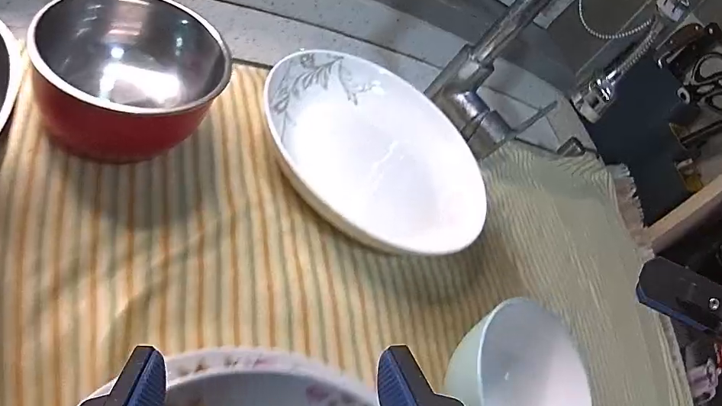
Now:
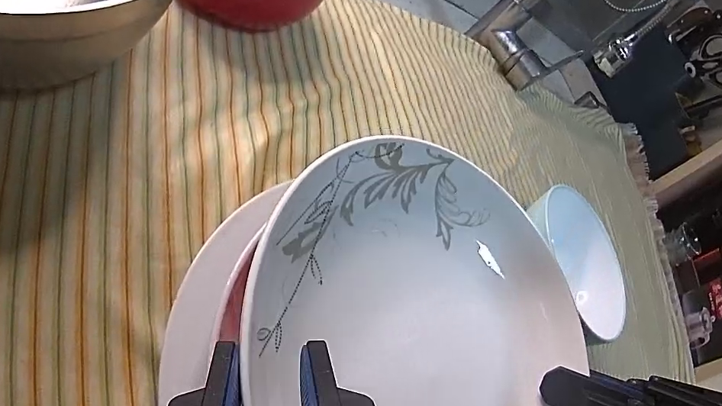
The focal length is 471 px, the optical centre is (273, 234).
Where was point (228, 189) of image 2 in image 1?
[84, 366]
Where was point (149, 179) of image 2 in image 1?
[2, 363]
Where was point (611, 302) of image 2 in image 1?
out of view
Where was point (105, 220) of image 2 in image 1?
out of view
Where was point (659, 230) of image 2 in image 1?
hidden
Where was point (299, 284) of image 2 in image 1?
out of view
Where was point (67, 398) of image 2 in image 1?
out of view
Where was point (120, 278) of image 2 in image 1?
out of view
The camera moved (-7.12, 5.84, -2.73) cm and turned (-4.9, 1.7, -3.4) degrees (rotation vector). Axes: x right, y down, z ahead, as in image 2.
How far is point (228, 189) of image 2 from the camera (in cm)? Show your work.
Same point in image 1: (84, 366)
Lens distortion: too large to triangulate
Depth by eye: about 21.8 cm
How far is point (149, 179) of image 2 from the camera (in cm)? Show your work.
Same point in image 1: (2, 363)
Lens distortion: too large to triangulate
Depth by eye: about 20.2 cm
